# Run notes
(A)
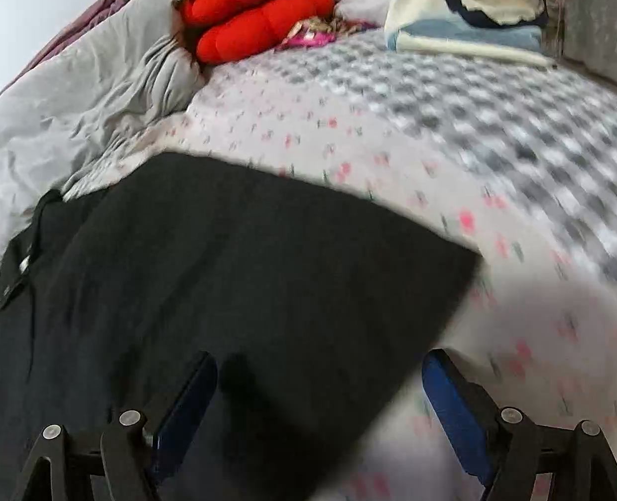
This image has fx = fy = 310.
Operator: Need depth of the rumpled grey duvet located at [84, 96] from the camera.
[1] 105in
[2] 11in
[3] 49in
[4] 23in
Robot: [4] 23in
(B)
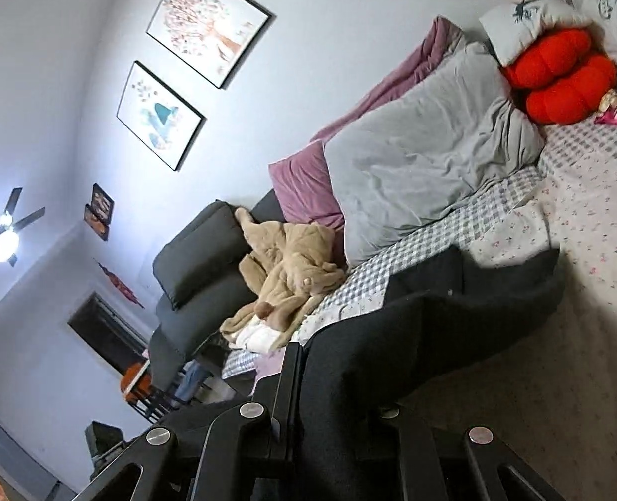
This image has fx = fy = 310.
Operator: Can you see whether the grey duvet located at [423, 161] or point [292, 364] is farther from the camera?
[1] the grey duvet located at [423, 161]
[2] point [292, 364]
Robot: [1] the grey duvet located at [423, 161]
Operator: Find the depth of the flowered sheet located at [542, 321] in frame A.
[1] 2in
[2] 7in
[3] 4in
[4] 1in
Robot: [3] 4in
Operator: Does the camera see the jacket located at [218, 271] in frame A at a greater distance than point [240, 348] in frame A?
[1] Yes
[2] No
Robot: [1] Yes
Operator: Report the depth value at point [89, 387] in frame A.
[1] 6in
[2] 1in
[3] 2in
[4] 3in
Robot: [1] 6in
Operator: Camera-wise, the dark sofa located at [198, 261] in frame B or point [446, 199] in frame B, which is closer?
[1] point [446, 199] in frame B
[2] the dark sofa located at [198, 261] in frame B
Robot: [1] point [446, 199] in frame B
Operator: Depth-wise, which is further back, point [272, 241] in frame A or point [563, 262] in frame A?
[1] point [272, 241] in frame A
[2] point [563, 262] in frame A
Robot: [1] point [272, 241] in frame A
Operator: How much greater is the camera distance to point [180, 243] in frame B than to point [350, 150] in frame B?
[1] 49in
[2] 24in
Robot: [2] 24in
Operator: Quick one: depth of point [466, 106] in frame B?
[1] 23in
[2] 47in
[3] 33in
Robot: [3] 33in
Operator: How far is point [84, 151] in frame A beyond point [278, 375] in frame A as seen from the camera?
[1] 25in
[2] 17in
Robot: [2] 17in
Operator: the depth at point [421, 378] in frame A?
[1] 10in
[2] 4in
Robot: [2] 4in
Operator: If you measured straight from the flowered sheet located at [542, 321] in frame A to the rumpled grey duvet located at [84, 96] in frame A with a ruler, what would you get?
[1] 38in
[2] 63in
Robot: [1] 38in
